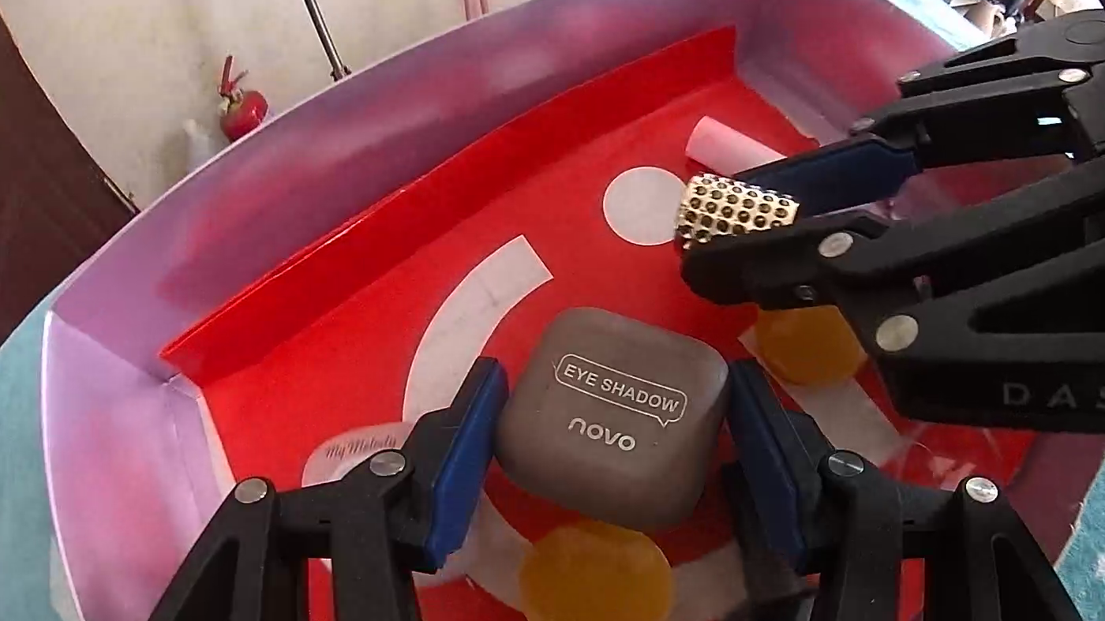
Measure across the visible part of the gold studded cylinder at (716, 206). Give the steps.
Physical span ≈ 2.7 cm
Opposite edges: (676, 216), (775, 192)
Span in pixels = sqrt((775 - 676)^2 + (216 - 192)^2) = 102 px
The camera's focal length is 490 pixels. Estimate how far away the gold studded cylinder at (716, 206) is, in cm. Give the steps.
Depth = focal length * physical span / span in pixels = 490 * 2.7 / 102 = 13.0 cm
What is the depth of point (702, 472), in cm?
9.5
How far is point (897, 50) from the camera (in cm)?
15.2
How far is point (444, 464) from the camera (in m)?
0.08
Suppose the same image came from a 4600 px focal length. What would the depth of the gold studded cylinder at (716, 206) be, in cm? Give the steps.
Depth = focal length * physical span / span in pixels = 4600 * 2.7 / 102 = 121.8 cm
